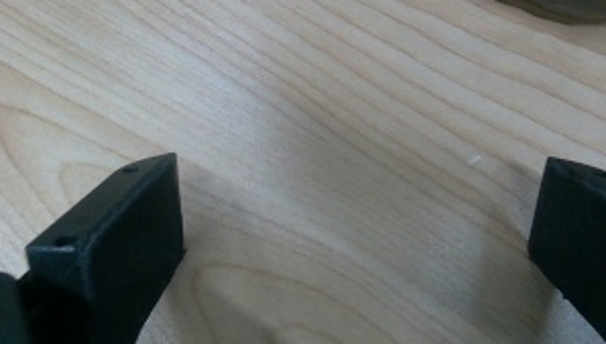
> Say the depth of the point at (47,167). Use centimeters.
11.2 cm
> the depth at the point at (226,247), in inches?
4.0 in
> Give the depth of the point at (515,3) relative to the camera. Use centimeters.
13.5 cm
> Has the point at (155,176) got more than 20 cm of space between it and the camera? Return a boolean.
false
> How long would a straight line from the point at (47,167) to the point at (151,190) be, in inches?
2.1 in
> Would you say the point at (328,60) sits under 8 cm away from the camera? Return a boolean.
false
